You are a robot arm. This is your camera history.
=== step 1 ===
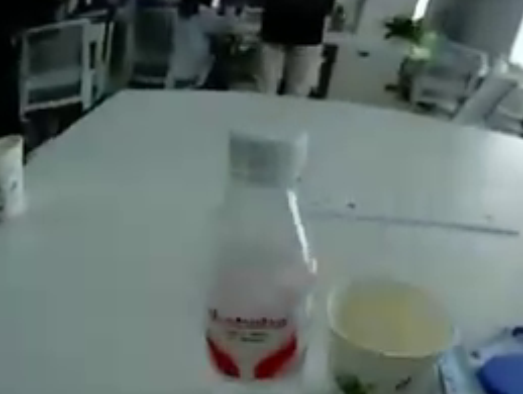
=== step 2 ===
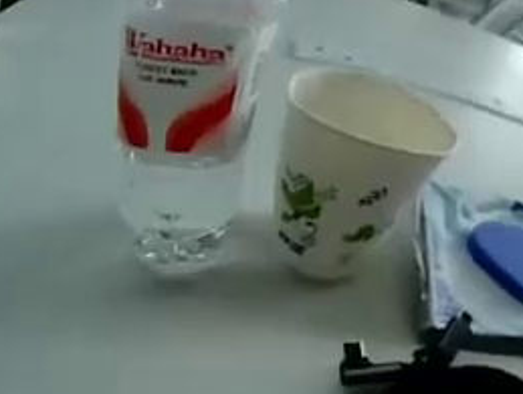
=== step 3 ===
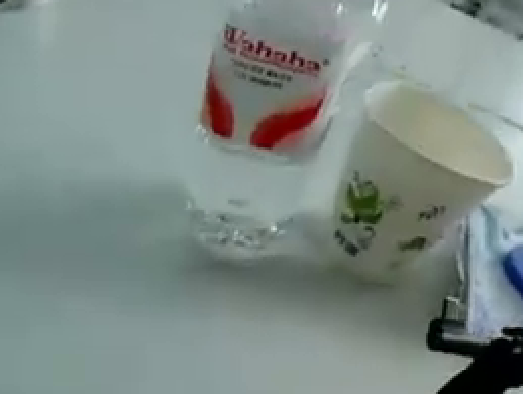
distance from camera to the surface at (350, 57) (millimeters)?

142mm

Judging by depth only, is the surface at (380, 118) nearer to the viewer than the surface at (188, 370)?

no

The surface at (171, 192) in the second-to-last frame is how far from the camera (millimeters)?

162mm

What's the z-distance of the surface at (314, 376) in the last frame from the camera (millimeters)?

164mm

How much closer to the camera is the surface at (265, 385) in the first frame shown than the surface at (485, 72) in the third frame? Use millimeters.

355mm

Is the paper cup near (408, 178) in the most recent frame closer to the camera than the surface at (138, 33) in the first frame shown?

yes

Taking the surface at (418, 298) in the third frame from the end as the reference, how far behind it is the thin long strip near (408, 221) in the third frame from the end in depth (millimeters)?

261mm

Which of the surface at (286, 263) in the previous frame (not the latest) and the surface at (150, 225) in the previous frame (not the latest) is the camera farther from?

the surface at (286, 263) in the previous frame (not the latest)

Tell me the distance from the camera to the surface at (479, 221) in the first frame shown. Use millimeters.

514mm

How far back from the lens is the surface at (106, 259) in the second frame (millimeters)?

195mm

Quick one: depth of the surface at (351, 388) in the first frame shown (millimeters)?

213mm

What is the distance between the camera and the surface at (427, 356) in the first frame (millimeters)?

190mm

